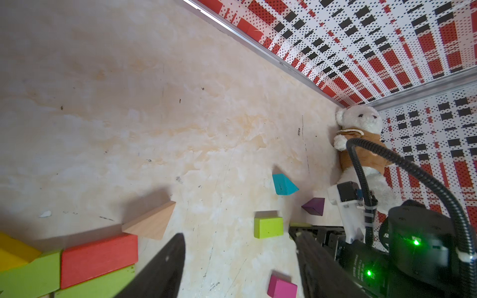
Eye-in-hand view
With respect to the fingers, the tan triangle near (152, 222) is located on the left.
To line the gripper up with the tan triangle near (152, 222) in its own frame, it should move 3.8 inches left and 2.5 inches down.
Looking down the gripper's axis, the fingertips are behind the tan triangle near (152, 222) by 2.7 inches.
